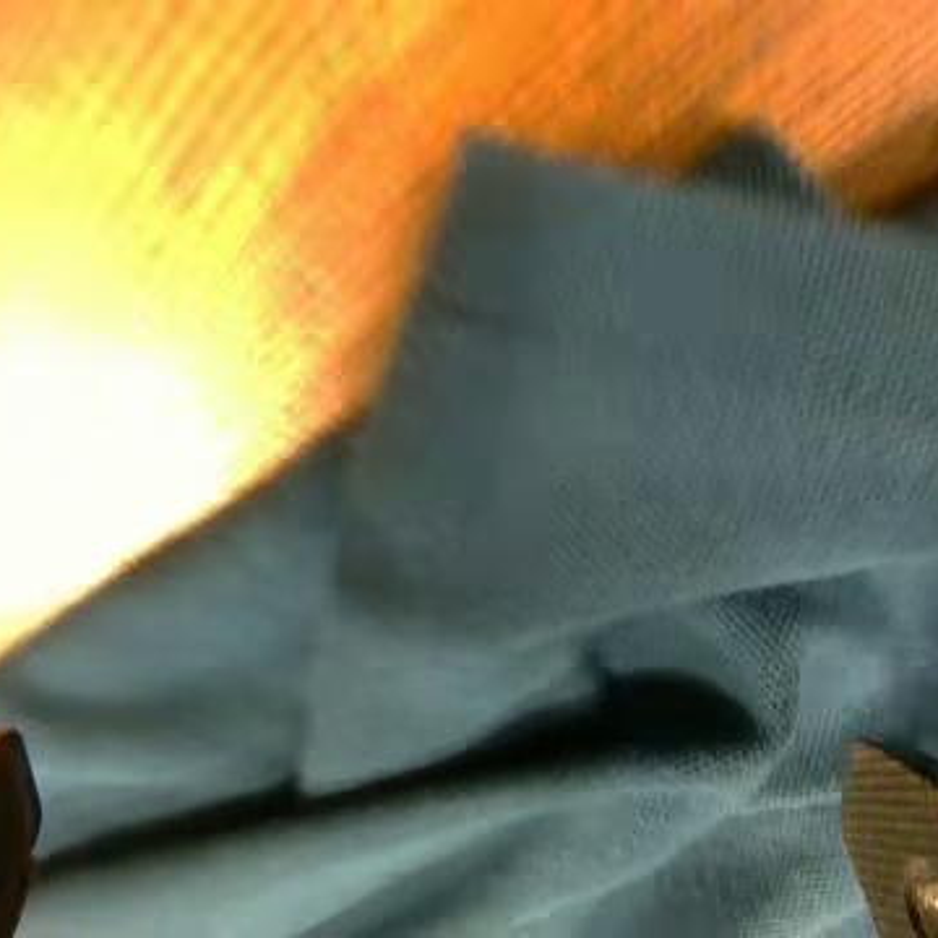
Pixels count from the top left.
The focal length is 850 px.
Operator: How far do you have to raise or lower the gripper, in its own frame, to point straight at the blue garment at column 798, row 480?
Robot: 2.0 cm up
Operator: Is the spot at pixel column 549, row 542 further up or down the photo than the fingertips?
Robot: up
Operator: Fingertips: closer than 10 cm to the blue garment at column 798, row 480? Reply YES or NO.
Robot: YES
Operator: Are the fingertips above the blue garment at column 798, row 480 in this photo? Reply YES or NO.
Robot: NO
